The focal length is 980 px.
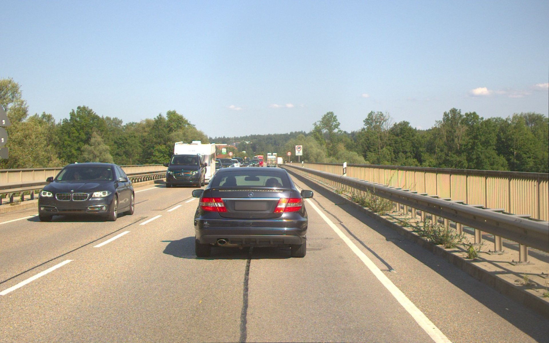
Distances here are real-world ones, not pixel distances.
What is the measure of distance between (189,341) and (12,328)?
1.84 meters

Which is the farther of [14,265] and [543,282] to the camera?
[14,265]

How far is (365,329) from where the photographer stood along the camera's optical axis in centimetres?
905

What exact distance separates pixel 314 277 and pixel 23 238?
8746mm

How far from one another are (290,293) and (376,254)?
521cm

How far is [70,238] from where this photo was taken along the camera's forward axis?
19846 millimetres

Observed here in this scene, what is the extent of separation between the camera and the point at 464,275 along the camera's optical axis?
1311 cm

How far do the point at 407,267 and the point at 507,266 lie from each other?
1782mm

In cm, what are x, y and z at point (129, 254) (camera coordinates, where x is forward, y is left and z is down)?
(1620, 237, 143)

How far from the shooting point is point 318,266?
571 inches

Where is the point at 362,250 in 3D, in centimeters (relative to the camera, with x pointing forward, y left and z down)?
(1682, -155, 141)

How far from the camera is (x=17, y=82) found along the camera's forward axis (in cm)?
4673

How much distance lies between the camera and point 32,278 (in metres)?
13.1

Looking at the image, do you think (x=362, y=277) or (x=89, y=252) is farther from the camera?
(x=89, y=252)

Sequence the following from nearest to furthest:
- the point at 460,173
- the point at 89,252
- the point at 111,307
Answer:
the point at 111,307, the point at 89,252, the point at 460,173

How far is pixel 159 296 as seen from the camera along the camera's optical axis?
36.9 feet

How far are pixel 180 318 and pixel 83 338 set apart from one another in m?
1.23

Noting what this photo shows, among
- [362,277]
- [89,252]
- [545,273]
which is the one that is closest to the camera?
[545,273]

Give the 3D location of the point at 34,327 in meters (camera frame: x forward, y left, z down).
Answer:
(9.21, 2.24, 1.49)

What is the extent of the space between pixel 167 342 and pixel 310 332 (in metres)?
1.35

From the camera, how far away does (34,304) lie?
35.0 feet

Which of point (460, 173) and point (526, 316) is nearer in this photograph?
point (526, 316)

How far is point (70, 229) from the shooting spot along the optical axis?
73.1 ft
